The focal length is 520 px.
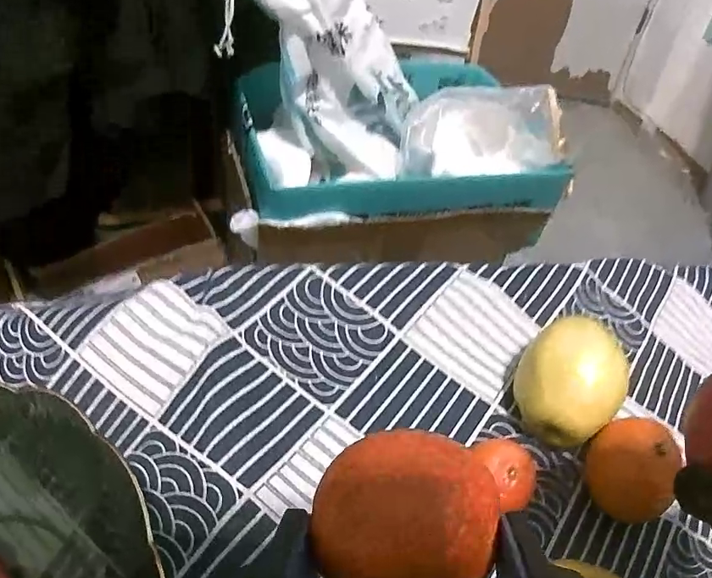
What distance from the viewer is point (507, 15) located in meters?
1.462

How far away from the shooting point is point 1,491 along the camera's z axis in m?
0.232

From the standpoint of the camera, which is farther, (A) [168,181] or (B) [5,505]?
(A) [168,181]

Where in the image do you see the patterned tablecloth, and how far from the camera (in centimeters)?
(270, 359), 29.8 centimeters

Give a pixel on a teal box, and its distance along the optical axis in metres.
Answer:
[406, 190], 0.496 metres

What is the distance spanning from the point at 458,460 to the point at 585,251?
42.87 inches

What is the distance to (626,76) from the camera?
64.33 inches

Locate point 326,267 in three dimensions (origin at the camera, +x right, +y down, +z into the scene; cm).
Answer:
(-1.9, -1.5, 34.5)

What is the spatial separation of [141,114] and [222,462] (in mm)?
452

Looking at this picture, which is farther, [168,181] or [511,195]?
[168,181]

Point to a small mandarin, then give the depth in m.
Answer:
(512, 474), 0.235 m

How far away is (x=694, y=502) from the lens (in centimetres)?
13.3

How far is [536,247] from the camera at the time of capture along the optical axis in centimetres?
106.4

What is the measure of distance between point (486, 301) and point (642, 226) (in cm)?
107.4

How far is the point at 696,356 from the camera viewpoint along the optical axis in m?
0.363

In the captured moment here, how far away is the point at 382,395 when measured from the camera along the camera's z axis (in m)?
0.301

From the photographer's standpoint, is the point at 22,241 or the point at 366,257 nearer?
the point at 366,257

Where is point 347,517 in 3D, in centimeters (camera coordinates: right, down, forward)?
(-0.2, 4.7, 10.0)

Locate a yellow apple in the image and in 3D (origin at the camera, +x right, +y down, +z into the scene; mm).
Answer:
(571, 380), at (122, 49, 273)

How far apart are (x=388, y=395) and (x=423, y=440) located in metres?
0.193

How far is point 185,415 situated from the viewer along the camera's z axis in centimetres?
26.2

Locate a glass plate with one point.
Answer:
(8, 486)
